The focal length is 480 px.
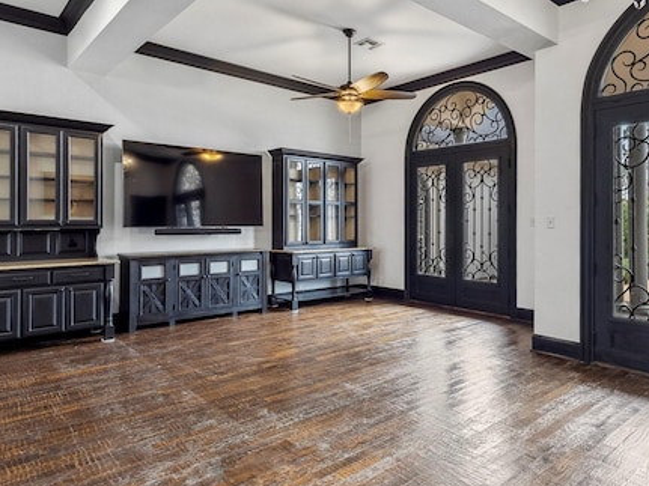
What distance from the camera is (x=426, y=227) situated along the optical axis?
6859 millimetres

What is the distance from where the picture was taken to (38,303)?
4.79 meters

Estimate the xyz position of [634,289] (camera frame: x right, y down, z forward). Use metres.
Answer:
(2.50, 0.38, 3.70)

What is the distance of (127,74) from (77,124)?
1015mm

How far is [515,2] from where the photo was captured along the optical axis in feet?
11.7

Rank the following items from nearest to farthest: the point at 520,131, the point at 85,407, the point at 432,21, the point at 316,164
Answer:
the point at 85,407, the point at 432,21, the point at 520,131, the point at 316,164

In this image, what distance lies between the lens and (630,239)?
12.1 feet

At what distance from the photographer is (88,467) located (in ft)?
8.54

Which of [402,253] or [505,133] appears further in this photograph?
[402,253]

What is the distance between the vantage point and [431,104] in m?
6.66

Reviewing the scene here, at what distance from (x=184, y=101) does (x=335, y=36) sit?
2.16 m

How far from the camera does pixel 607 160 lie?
375 cm

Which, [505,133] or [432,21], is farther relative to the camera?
[505,133]

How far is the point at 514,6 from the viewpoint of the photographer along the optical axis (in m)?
3.57

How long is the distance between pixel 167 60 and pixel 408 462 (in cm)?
531

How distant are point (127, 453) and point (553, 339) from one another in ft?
11.2

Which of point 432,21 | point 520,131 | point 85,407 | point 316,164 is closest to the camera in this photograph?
point 85,407

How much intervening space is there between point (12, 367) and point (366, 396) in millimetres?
2953

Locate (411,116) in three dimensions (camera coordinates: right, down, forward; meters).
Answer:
(1.30, -1.86, 6.93)

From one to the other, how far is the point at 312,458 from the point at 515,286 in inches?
158

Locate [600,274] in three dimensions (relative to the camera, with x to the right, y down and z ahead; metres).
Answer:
(2.31, 0.27, 3.87)

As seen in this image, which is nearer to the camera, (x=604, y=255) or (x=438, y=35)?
(x=604, y=255)

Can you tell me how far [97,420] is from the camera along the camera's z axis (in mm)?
3164
